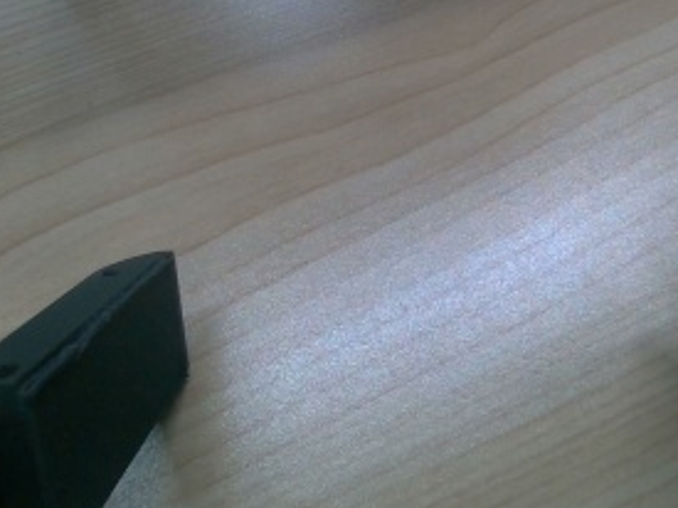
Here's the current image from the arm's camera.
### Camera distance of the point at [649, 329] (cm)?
Roughly 9.8 cm.

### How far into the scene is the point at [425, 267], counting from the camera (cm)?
Roughly 10.8 cm.

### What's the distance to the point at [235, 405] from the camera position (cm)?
Roughly 10.0 cm.

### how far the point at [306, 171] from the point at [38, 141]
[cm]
Roughly 6.3 cm.

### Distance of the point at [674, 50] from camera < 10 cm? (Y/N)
N.

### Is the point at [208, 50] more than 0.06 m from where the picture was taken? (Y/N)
Y.

